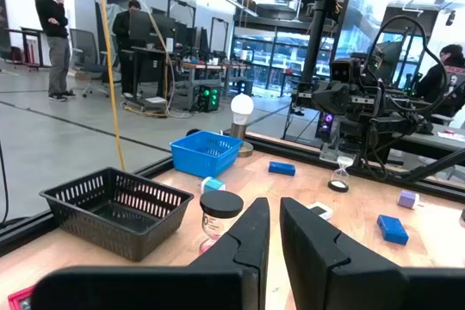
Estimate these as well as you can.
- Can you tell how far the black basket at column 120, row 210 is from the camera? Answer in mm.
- approx. 412 mm
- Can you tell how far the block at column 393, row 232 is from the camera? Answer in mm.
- approx. 442 mm
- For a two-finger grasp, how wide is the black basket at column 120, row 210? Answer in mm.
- approx. 155 mm
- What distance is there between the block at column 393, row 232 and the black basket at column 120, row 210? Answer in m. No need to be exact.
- approx. 0.43 m
